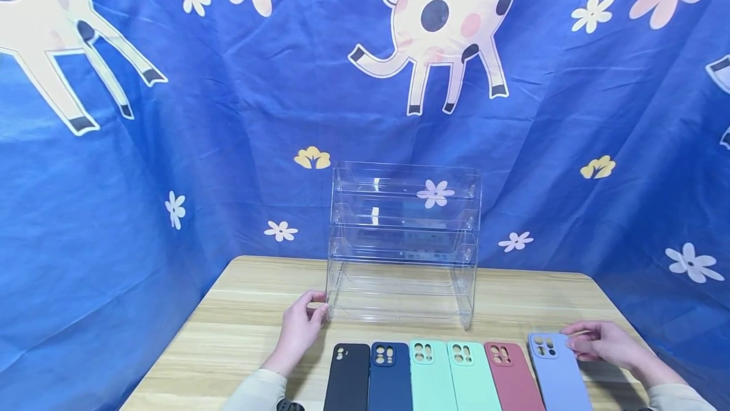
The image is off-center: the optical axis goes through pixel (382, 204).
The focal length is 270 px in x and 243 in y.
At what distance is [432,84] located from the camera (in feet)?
1.551

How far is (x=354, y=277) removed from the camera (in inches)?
27.28

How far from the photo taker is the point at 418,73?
1.506 ft

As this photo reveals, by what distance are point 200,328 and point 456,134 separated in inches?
27.67

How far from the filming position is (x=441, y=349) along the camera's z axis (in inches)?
21.52

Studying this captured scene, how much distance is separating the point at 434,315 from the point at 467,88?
0.543 m

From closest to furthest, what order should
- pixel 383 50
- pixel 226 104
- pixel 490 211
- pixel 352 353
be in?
pixel 383 50 → pixel 226 104 → pixel 352 353 → pixel 490 211

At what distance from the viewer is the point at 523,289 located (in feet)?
2.342

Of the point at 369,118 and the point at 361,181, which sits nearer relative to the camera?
the point at 369,118

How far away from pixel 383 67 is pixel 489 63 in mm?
195

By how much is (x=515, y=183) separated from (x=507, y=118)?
0.167 meters

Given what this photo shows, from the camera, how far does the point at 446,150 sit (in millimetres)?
583

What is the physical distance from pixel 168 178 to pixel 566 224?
88.2cm

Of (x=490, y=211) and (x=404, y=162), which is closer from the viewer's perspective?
(x=404, y=162)

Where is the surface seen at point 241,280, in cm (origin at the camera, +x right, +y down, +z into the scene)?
(-34.4, 20.7, 65.7)

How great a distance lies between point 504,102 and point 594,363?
583mm

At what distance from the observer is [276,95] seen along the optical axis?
0.467 metres

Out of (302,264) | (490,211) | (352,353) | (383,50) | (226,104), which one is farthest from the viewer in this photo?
(302,264)

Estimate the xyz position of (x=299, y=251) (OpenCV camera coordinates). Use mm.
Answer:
(-233, 147, 758)

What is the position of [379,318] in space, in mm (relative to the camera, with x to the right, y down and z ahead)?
(-7, 287, 612)

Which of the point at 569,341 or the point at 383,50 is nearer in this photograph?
the point at 383,50

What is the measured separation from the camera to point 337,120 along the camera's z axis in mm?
512

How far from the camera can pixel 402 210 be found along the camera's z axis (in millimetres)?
669
